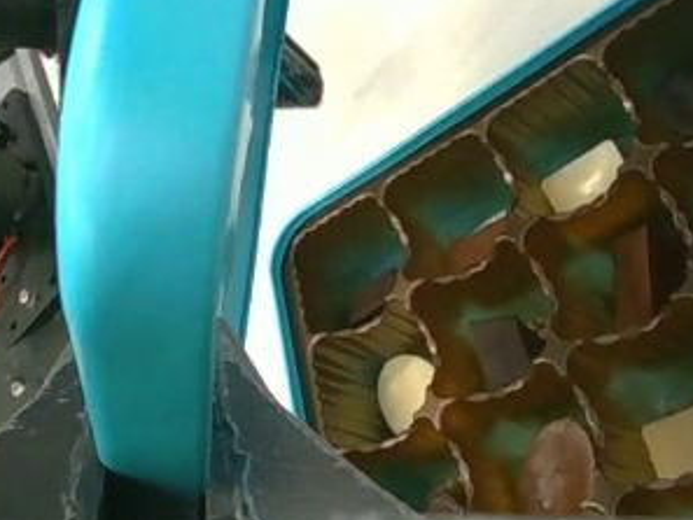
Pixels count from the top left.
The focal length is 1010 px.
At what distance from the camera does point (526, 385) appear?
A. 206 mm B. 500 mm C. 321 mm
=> C
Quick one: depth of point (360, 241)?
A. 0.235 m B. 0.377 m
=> B
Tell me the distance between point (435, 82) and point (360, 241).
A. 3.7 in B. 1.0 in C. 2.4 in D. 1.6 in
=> A
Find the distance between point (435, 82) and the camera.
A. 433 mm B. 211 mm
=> A
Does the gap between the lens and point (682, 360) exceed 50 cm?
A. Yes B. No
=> B
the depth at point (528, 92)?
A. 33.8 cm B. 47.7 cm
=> A
